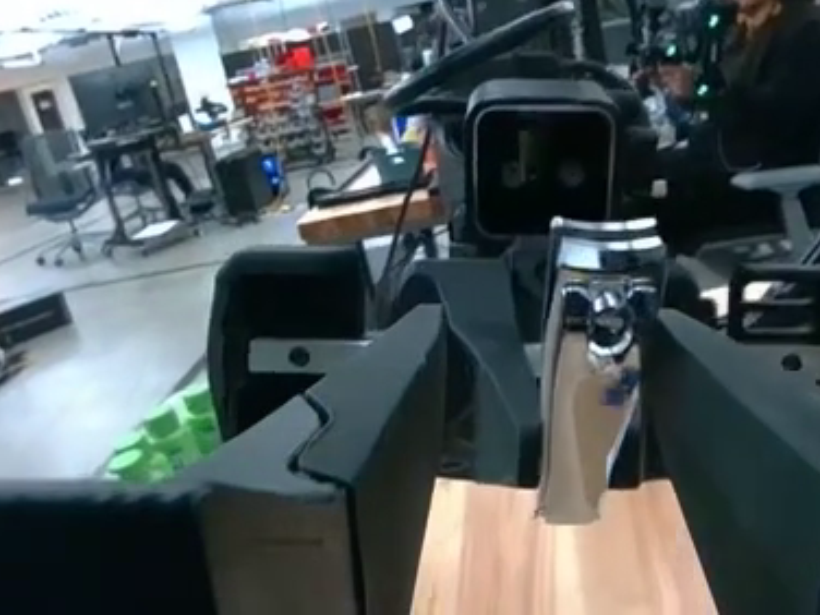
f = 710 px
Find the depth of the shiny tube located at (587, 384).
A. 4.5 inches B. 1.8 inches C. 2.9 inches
A
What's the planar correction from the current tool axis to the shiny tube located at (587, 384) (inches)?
0.2 inches right / 0.3 inches down
